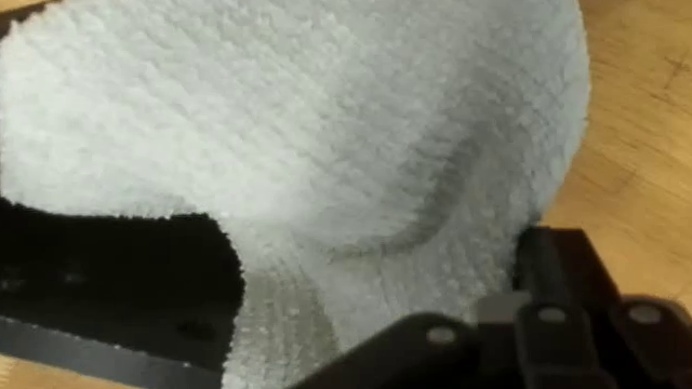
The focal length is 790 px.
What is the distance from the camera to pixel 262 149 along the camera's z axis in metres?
0.161

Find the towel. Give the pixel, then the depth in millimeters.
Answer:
(321, 29), 159 millimeters

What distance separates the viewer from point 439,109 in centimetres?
15.8

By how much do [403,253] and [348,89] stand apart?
0.036m

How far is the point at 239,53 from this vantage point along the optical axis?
16.0cm

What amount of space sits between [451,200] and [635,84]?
0.193 meters

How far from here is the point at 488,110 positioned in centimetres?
15.7

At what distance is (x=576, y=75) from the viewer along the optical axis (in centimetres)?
15.8

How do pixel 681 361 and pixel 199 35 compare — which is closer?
pixel 681 361

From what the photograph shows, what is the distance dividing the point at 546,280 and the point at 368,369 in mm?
44

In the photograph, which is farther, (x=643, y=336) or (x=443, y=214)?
(x=443, y=214)

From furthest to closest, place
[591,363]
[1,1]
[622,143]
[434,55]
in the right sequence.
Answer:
[622,143], [1,1], [434,55], [591,363]

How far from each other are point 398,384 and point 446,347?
0.012 metres

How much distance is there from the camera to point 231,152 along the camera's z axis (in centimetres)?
16.2

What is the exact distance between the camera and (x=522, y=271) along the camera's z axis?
0.151m

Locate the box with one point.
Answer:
(68,351)

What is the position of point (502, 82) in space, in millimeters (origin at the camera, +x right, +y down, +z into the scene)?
(31, -22, 157)

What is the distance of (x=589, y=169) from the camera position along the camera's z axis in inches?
13.10

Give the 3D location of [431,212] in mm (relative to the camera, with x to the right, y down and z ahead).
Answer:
(18, 4, 162)
